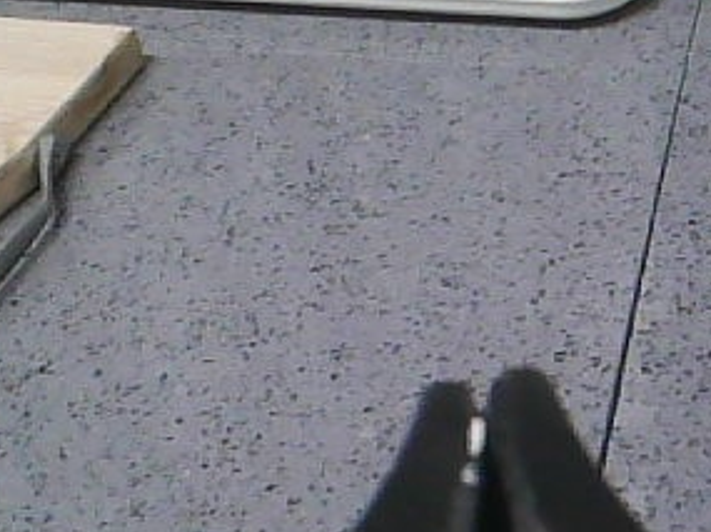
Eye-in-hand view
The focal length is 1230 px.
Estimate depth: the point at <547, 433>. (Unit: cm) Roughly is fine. 10 centimetres
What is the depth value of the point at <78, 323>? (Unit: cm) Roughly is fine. 39 centimetres
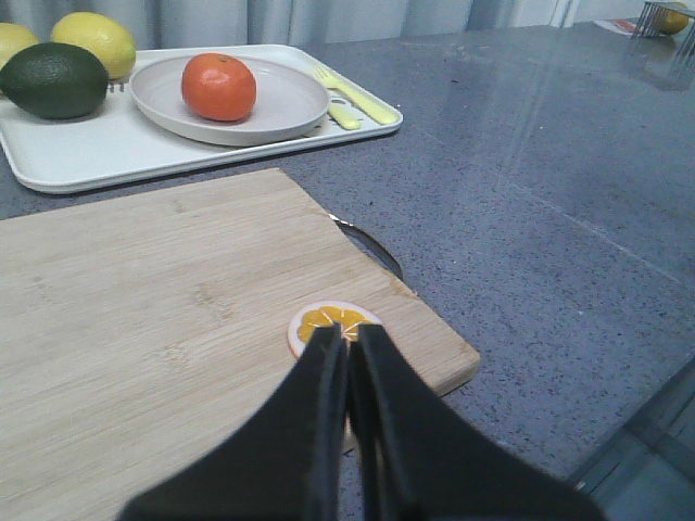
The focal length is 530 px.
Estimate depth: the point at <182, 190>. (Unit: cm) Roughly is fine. 41 centimetres
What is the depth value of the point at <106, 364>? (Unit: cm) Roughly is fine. 27 centimetres
